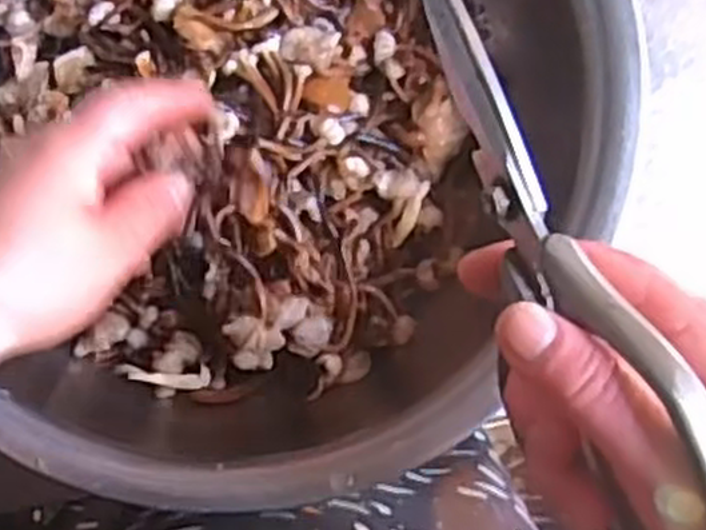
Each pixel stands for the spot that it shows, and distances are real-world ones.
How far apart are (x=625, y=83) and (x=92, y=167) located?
215 millimetres

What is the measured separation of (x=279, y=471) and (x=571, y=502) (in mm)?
133

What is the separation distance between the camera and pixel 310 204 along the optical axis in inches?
18.10

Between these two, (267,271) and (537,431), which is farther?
(267,271)

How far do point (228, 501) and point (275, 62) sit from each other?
0.196 m

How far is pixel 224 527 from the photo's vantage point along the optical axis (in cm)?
39.8

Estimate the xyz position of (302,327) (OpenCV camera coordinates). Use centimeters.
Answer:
(-2.4, 2.8, 46.2)

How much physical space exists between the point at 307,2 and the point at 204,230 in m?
0.124

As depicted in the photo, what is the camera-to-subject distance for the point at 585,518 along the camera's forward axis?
31.0 centimetres

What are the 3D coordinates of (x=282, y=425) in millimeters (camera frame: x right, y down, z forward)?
(-34, 75, 474)

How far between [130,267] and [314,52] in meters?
0.157

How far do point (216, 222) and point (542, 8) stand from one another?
172 mm

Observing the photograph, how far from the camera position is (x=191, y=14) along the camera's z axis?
0.457 metres

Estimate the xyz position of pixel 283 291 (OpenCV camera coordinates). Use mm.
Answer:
(-32, 12, 452)

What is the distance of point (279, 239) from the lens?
44.8 centimetres

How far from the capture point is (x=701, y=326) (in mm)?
296

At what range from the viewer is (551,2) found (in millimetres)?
433

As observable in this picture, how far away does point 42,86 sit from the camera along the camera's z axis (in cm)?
47.5

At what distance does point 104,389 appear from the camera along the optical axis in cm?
47.3

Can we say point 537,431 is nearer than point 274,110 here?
Yes
